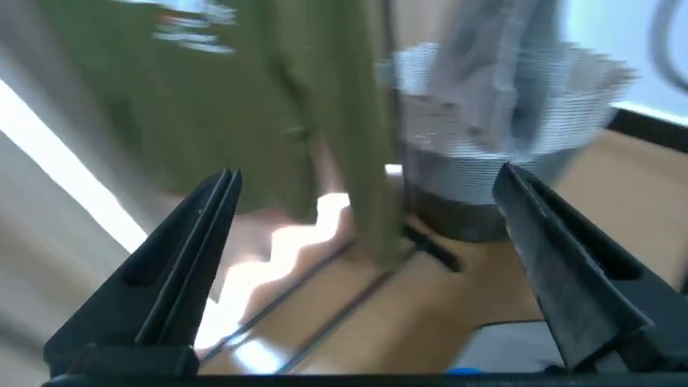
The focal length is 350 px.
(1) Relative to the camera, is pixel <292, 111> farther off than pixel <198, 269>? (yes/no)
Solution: yes
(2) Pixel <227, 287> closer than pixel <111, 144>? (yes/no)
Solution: no
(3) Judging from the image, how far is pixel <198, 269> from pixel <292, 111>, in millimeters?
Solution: 358
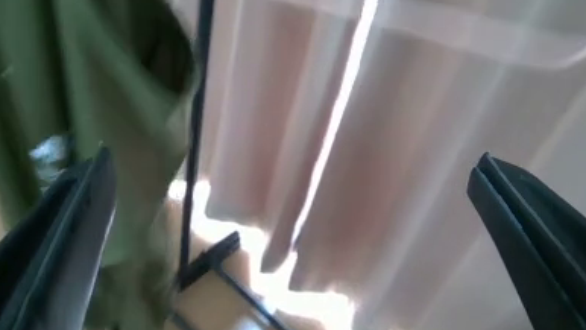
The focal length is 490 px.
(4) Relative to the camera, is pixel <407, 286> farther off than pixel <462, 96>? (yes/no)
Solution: yes
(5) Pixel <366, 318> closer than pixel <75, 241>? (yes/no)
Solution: no
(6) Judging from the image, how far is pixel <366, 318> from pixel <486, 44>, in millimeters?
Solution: 689
